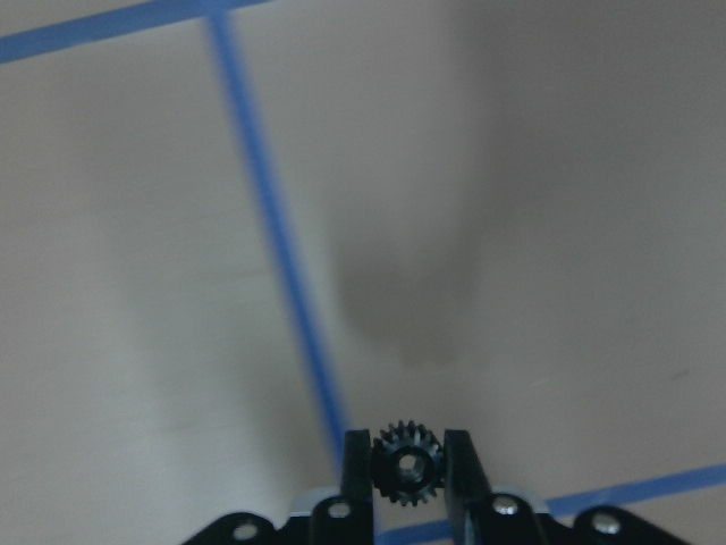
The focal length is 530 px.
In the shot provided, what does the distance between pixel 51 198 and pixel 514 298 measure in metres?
0.205

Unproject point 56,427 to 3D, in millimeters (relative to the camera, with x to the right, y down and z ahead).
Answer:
(-144, 71, 243)

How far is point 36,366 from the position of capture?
0.238 metres

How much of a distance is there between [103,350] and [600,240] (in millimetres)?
225

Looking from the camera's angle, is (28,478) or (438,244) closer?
(438,244)

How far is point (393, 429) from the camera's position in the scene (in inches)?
6.15

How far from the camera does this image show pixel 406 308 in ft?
0.763

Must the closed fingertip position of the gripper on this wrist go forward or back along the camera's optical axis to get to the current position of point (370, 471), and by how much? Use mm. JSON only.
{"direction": "back", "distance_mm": 23}

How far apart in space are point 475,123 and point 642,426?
0.158 metres

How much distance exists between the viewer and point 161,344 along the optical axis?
0.236 meters

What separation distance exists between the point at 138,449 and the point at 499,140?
0.214 metres

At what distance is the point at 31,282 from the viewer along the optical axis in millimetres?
232

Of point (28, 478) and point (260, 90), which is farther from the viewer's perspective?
point (28, 478)

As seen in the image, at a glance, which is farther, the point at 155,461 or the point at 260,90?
the point at 155,461

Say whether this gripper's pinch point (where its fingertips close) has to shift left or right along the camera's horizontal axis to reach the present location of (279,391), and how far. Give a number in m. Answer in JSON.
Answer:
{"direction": "left", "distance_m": 0.052}

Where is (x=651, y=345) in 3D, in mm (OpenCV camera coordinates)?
(128, 32, 235)

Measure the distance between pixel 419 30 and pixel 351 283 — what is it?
108 millimetres

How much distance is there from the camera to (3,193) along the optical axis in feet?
0.739

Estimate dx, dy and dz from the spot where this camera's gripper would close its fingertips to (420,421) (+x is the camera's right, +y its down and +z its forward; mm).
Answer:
(12, 10, 81)

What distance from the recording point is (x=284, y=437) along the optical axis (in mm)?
244

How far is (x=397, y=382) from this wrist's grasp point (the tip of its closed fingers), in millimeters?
79

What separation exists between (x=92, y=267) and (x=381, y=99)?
14.5 centimetres

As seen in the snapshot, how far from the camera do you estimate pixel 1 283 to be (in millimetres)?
232

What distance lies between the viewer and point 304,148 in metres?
0.221

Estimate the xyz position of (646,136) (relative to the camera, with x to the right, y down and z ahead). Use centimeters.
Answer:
(11.7, -5.8, 22.0)
